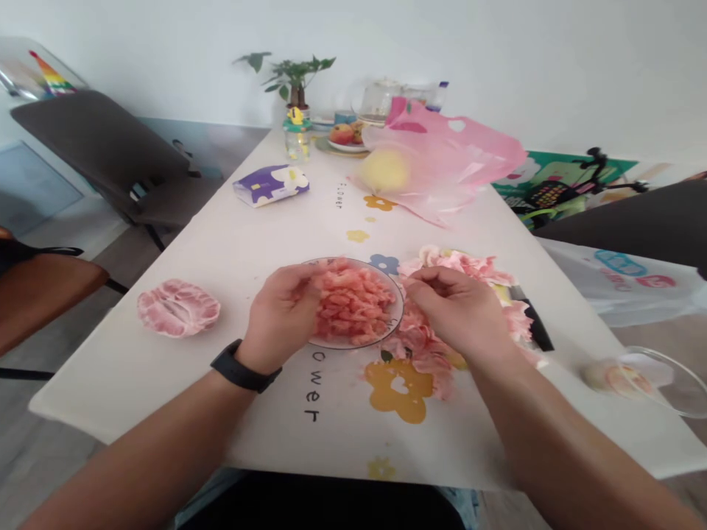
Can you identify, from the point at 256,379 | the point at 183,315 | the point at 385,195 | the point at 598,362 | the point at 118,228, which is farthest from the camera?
the point at 118,228

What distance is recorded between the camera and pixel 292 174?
0.562 meters

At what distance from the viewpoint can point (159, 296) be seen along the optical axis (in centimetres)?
29.3

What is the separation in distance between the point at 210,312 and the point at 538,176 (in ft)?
5.729

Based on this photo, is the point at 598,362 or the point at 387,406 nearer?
the point at 387,406

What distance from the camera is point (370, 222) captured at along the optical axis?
0.561 m

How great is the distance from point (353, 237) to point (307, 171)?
15.94 inches

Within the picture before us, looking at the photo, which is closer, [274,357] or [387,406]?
[274,357]

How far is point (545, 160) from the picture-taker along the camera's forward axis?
1242 millimetres

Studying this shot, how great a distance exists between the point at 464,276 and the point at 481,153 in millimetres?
405

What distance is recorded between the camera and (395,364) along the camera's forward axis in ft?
1.080

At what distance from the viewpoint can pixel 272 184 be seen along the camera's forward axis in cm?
53.6

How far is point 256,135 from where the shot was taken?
3.538ft

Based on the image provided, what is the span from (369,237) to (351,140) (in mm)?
566

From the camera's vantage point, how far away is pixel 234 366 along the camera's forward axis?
0.670ft

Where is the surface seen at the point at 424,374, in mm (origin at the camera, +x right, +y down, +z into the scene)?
(95, 198, 325)

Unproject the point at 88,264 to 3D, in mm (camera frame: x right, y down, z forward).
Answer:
(-829, -1, 615)

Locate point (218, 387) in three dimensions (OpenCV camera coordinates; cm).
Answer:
(-12.4, 15.0, 19.6)

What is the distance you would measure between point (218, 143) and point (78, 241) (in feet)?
3.559

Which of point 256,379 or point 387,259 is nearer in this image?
point 256,379

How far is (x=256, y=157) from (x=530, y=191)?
60.73 inches

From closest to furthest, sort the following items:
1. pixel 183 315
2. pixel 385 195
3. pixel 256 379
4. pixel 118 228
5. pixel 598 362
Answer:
pixel 256 379
pixel 183 315
pixel 598 362
pixel 385 195
pixel 118 228

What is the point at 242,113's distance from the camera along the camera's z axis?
996 mm
